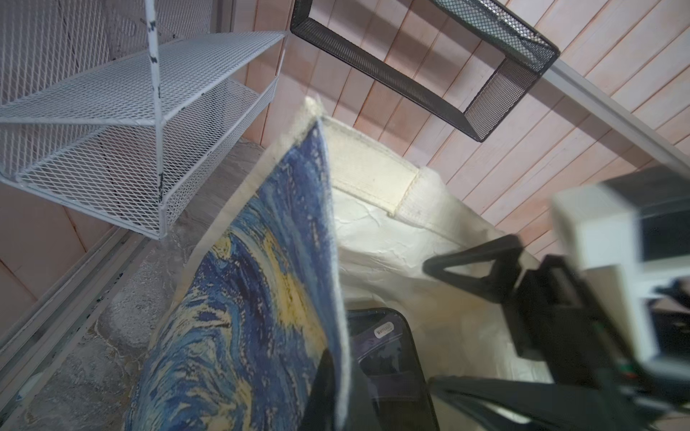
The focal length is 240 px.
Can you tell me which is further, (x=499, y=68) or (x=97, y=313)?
(x=499, y=68)

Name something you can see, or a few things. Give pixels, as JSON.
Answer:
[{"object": "black clear-fronted case", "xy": [388, 354]}]

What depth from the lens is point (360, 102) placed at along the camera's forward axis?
1.642 ft

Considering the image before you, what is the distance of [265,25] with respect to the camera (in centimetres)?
42.9

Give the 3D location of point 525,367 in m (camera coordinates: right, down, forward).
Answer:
(0.133, 0.098, 0.172)

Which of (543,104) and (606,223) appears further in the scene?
(543,104)

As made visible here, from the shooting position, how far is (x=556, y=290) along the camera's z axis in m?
0.15

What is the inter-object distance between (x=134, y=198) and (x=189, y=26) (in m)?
0.25

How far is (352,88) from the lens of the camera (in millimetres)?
486

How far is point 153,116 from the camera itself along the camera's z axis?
5.38 inches

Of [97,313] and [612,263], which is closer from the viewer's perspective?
[612,263]

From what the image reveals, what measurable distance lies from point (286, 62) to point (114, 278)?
0.43 metres

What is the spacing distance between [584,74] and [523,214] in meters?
0.31

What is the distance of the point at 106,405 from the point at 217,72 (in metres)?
0.31

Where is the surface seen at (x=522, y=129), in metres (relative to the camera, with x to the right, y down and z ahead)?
(0.388, -0.180, 0.509)

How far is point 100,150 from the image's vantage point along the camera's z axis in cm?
23.3

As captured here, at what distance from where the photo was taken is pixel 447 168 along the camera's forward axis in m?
0.58

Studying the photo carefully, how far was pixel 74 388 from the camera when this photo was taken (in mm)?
228
